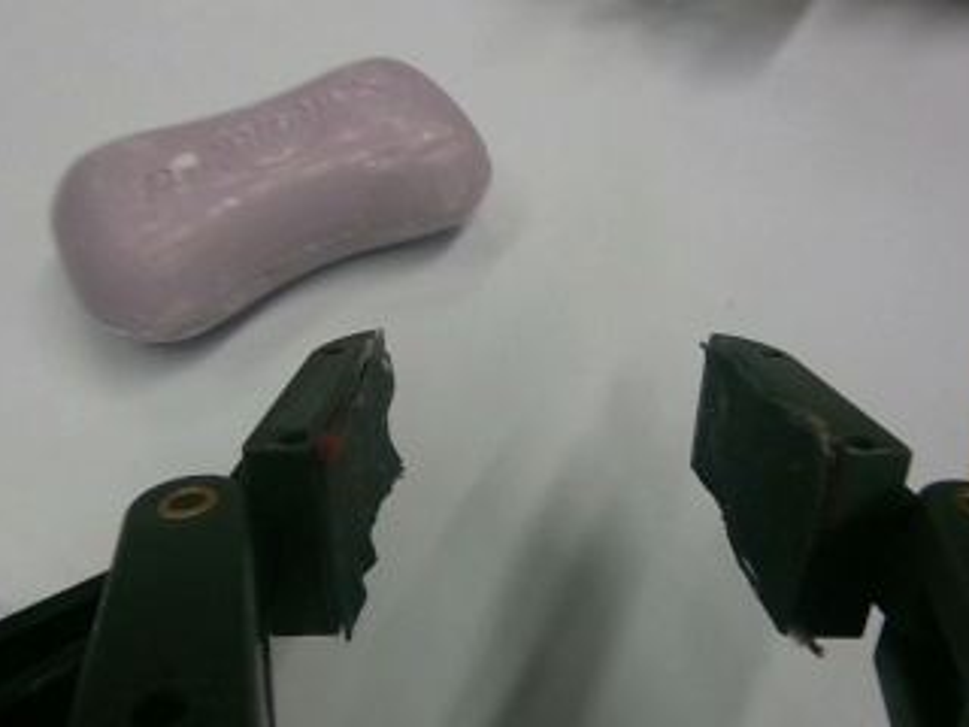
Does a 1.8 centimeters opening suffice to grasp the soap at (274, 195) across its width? No.
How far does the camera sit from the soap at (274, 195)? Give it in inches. 5.2 inches.
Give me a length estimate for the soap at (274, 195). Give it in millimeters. 90 millimeters.
